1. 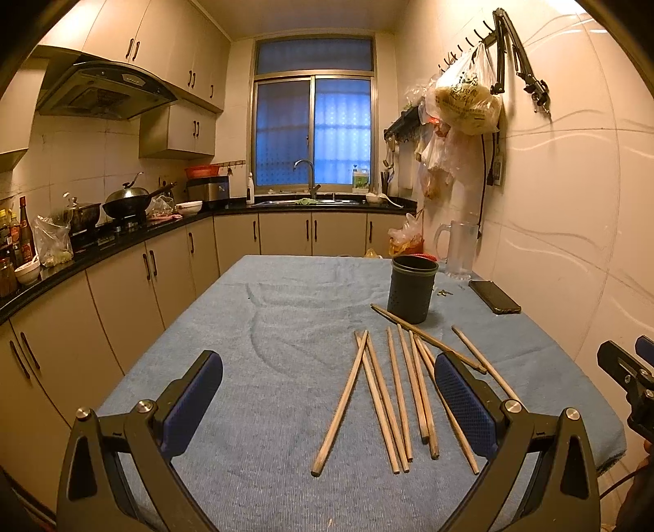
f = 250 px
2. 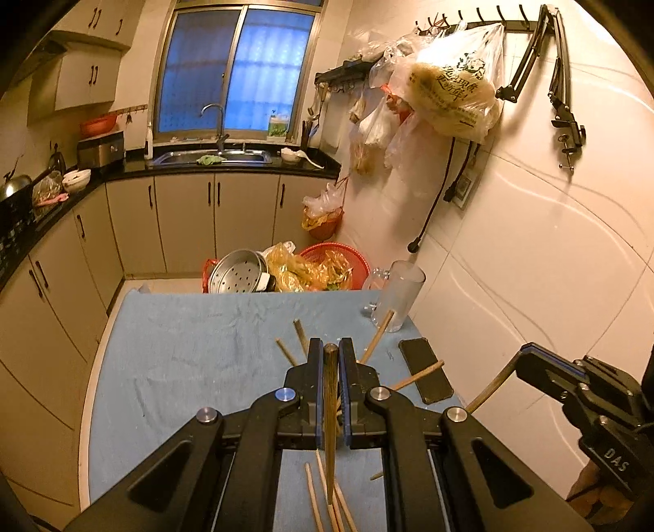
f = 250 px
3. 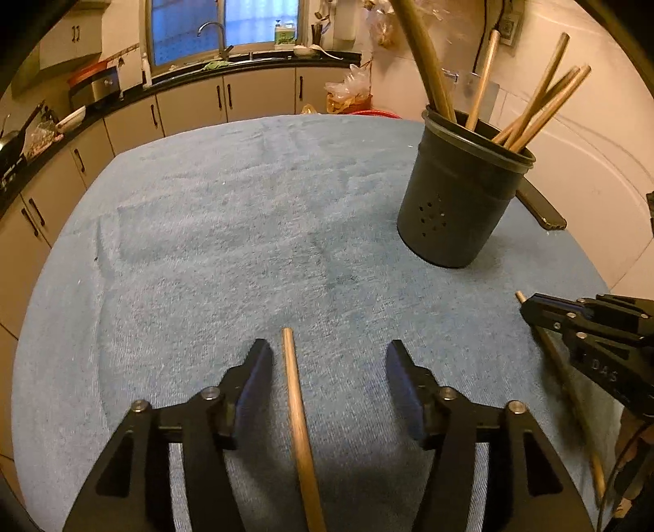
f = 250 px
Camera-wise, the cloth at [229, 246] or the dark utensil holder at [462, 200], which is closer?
It looks like the dark utensil holder is nearer.

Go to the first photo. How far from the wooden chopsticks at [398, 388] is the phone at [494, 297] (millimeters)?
~388 mm

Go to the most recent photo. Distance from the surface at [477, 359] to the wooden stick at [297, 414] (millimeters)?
Straight line: 110 mm.

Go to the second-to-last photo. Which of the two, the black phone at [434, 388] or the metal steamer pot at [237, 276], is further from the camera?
The metal steamer pot is farther.

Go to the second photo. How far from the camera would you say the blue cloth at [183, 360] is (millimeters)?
387 mm or so.

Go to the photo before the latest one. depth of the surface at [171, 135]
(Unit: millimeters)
Close to 1408 mm.

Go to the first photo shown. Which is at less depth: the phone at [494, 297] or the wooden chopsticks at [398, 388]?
Looks like the wooden chopsticks.

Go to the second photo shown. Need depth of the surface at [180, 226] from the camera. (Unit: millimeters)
Roughly 1294 mm from the viewpoint.

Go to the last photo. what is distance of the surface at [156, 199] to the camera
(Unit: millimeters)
I'd say 203 mm.

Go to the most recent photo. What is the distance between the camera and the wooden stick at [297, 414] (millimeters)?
Roughly 106 mm from the viewpoint.

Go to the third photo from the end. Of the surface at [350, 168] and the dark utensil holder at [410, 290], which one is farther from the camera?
The surface at [350, 168] is the farther one.

